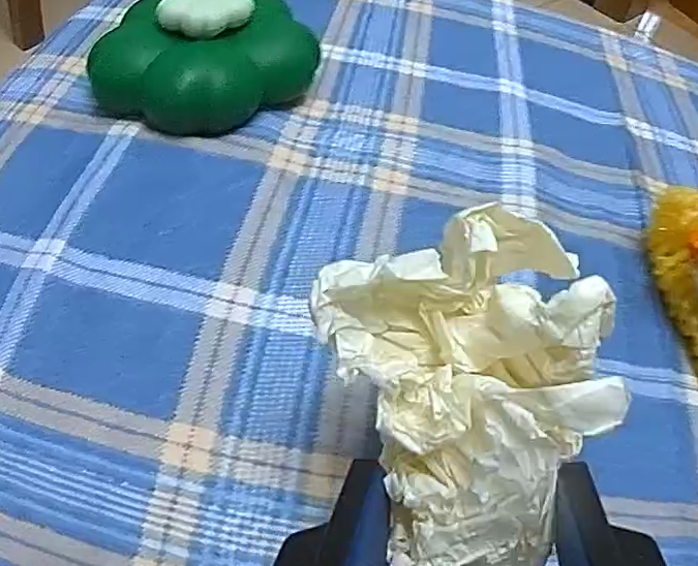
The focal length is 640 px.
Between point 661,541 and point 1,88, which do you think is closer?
point 661,541

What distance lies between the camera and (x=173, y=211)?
207mm

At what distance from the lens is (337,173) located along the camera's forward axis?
0.227 meters

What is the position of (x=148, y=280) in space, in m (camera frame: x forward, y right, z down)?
(0.188, -0.062, -0.001)

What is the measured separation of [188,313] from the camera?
0.183 meters

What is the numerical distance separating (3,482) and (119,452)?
0.034 metres

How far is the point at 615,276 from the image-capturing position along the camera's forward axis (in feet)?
0.690

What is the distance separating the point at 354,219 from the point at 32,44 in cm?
139.6

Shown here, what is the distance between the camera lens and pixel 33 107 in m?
0.236

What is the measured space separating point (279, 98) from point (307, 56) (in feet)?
0.068

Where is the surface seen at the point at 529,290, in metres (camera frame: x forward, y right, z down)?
(0.114, 0.033, 0.001)

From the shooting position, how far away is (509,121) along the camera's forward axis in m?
0.263

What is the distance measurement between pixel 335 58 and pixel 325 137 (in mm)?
62

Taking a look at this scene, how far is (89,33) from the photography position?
0.276m

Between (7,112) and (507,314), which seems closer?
(507,314)

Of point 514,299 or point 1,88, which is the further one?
point 1,88

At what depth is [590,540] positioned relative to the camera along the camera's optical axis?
8.3cm
